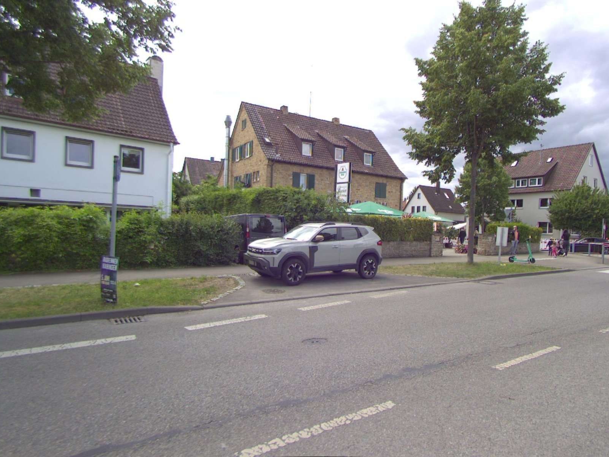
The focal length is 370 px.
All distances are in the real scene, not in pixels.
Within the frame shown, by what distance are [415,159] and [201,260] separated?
992cm

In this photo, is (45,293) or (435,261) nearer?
(45,293)

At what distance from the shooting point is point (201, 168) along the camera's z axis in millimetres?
58421

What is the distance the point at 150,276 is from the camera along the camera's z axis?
1010 cm

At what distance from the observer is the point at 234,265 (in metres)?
12.9

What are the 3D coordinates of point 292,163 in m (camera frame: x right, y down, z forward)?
(-0.95, -5.16, 31.14)

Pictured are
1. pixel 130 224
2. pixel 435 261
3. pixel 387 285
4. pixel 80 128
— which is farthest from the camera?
pixel 80 128

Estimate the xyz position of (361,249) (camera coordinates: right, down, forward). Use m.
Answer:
(1.73, 0.62, 11.26)

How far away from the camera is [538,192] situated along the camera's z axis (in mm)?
47072

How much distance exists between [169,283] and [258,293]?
8.44 feet

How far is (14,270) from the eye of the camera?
10.5 m

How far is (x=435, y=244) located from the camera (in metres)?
20.5

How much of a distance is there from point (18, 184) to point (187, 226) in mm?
11427

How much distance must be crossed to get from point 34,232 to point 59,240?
2.03 ft

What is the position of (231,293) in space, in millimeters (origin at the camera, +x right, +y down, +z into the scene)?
(-1590, 1373, 8255)

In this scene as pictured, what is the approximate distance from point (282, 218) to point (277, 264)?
18.7ft

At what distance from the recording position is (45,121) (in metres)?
19.2

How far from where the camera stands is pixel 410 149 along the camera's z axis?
1601 cm

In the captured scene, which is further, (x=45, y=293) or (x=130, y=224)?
(x=130, y=224)

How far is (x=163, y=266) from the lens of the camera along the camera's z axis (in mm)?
12187

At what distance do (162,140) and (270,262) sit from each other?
16.0m

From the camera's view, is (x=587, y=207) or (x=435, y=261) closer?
(x=435, y=261)

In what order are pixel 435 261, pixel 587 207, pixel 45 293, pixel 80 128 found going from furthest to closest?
pixel 587 207 → pixel 80 128 → pixel 435 261 → pixel 45 293
